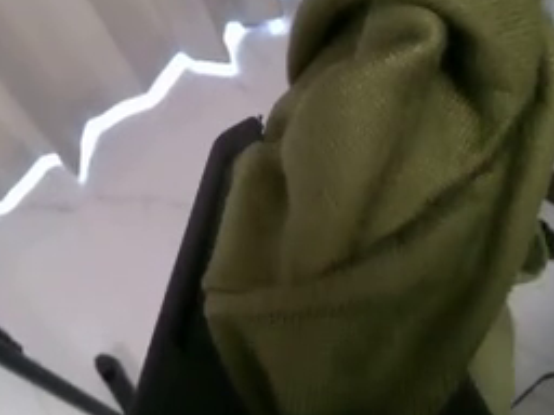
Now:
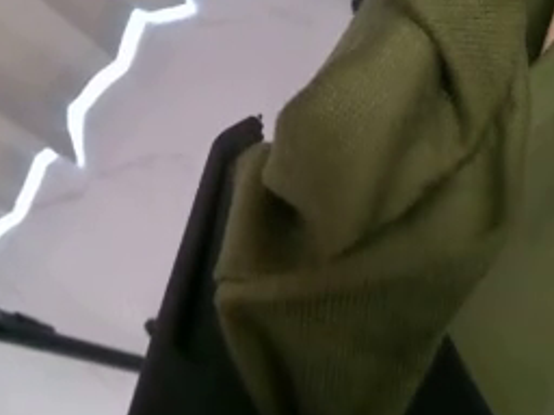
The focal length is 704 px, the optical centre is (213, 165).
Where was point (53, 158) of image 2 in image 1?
[56, 164]
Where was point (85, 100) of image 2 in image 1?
[105, 121]
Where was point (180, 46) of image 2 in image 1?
[211, 100]
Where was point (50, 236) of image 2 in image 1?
[30, 238]
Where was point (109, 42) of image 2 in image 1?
[146, 75]
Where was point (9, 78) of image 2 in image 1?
[44, 79]
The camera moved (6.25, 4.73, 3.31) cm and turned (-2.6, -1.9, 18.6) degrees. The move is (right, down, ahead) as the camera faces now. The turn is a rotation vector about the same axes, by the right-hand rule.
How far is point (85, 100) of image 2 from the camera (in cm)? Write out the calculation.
Same point in image 1: (105, 121)
Lens distortion: small
Corrected for the turn = (105, 121) rotated by (2.6, 1.9, -18.6) degrees = (115, 123)
Parallax in x = 115 - 85 = 30 px
Pixels from centre = 115 - 213 = -98 px
Depth = (focal length · move right - pixels from centre · move ahead) / parallax = (704 · 6.25 - (-98) · 3.31) / 30 = (4400 - (-324.38)) / 30 = 4724.38 / 30 = 157.5 cm
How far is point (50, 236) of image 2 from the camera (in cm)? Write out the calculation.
Same point in image 1: (30, 238)
Lens distortion: small
Corrected for the turn = (30, 238) rotated by (2.6, 1.9, -18.6) degrees = (82, 256)
Parallax in x = 82 - 50 = 32 px
Pixels from centre = 82 - 213 = -131 px
Depth = (focal length · move right - pixels from centre · move ahead) / parallax = (704 · 6.25 - (-131) · 3.31) / 32 = (4400 - (-433.61)) / 32 = 4833.61 / 32 = 151.1 cm
